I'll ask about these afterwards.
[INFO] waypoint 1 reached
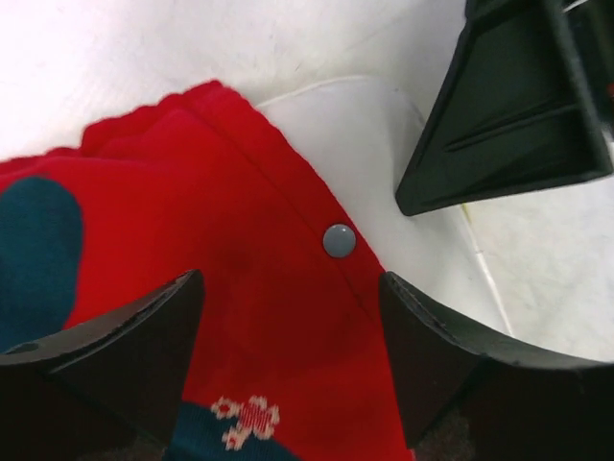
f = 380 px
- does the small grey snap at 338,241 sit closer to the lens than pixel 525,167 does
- no
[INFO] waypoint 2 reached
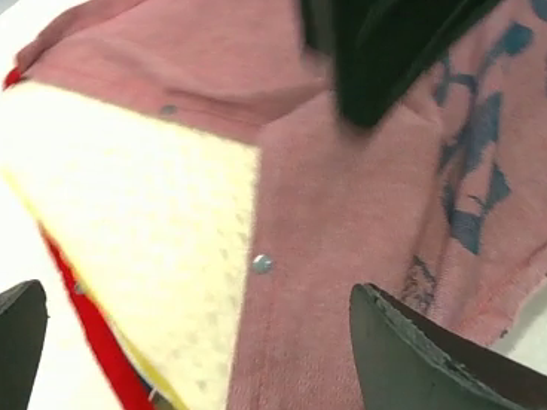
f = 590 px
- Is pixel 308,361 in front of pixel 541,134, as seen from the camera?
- yes
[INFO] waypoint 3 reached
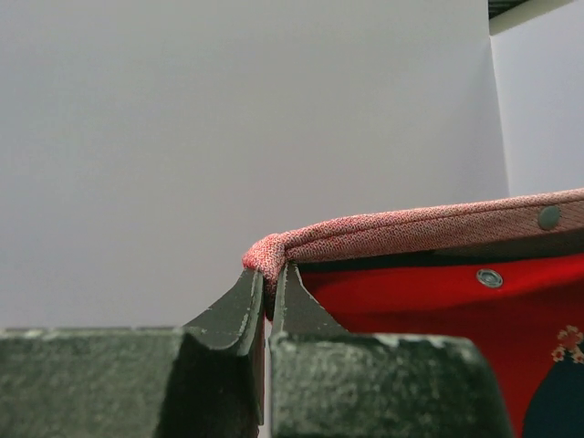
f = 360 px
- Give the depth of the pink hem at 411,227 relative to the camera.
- 0.154 m
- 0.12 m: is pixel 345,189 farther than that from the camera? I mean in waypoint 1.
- yes
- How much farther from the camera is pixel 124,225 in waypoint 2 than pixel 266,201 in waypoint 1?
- 0.196 m
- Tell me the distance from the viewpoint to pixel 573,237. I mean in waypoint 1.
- 0.256 m
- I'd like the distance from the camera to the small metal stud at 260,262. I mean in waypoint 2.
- 0.338 m
